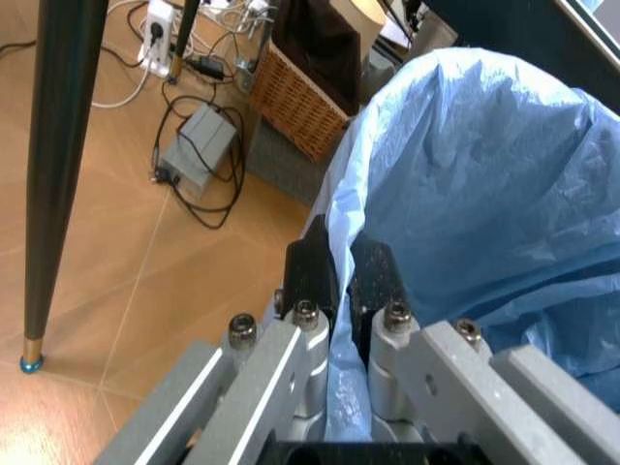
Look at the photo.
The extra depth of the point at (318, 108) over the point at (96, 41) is 717 mm.
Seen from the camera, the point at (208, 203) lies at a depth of 971 mm.
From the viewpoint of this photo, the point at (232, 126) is 1103 mm away.
